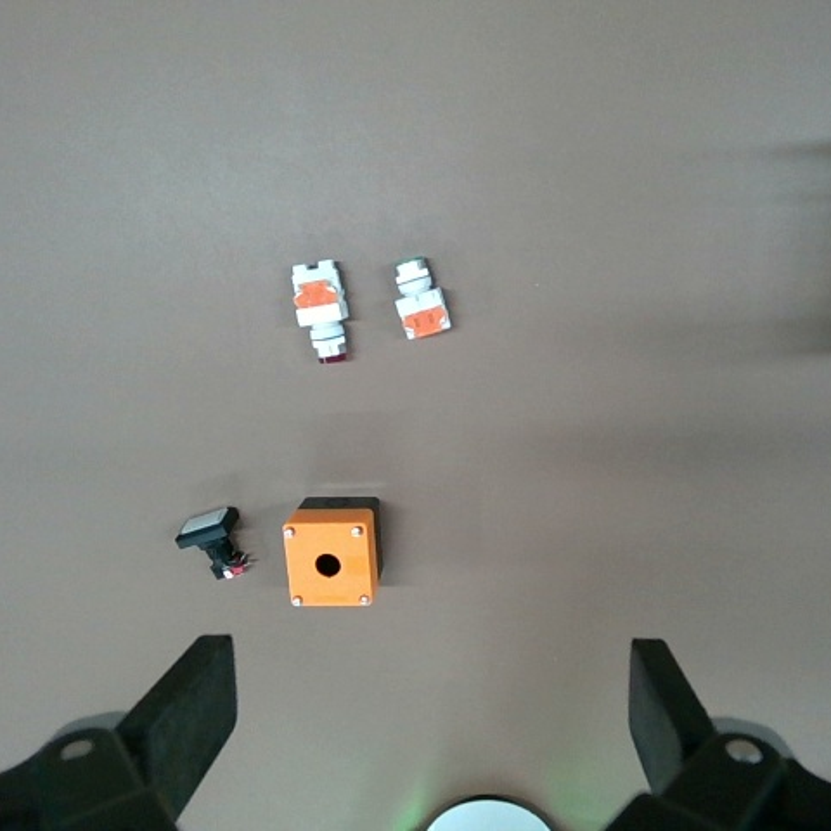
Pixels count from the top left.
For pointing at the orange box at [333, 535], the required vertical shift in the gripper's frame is down.
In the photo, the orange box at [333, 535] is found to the left of the gripper.
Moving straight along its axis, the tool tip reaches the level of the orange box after 396 mm.
